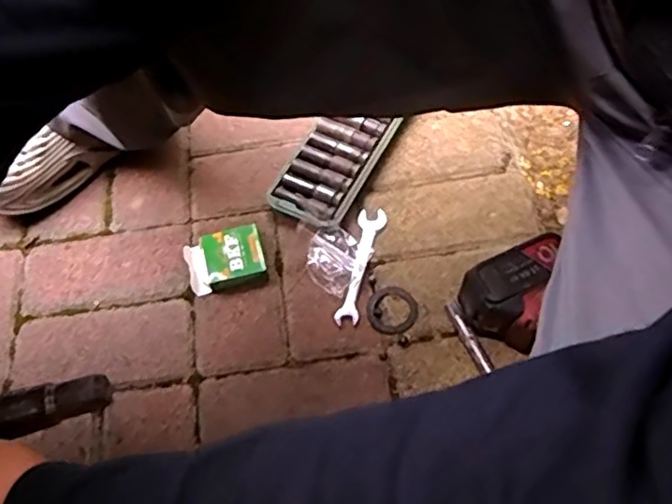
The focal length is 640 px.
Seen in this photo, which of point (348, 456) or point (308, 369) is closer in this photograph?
point (348, 456)

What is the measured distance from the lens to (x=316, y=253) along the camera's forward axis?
0.707 meters

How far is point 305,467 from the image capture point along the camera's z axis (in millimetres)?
254

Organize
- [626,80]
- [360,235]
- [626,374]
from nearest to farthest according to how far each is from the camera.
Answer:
[626,374], [626,80], [360,235]

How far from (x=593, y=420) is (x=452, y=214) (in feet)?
1.763

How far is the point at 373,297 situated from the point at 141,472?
1.461ft

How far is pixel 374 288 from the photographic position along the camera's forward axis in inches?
27.59

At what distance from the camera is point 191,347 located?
26.80 inches

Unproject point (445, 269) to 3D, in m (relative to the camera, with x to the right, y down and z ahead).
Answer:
(0.123, 0.019, 0.711)

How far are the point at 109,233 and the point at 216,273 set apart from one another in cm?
16.1

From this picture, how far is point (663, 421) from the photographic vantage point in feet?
0.677

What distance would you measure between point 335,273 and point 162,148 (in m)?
0.297

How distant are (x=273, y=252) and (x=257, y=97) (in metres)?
0.301

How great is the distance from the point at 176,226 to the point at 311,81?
363 mm

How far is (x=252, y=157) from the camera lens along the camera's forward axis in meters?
0.807

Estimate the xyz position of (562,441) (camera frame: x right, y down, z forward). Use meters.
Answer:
(0.079, 0.066, 0.221)

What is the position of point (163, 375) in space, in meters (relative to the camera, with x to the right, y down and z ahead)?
(-0.182, 0.129, 0.669)

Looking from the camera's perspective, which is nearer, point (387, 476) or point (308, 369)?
point (387, 476)

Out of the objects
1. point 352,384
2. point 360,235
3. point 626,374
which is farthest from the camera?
point 360,235

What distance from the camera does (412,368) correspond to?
0.655 m

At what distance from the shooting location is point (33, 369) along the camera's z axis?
0.669 m

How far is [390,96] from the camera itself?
0.486m

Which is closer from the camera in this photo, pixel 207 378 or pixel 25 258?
pixel 207 378
